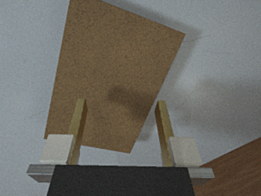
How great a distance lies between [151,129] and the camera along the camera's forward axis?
0.24 m

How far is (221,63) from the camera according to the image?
8.17 inches

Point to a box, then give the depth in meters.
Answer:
(109, 71), 0.159 meters

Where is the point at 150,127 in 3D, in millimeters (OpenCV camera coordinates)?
(28, 43, 237)

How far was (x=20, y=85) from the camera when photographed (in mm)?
175

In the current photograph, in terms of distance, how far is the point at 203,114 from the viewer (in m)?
0.24

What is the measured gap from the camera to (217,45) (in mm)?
195

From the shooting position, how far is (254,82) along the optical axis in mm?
231

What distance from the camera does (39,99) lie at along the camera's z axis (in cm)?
18.7

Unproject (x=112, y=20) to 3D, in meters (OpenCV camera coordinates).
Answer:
(-0.017, -0.073, 0.137)

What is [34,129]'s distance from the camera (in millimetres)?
206
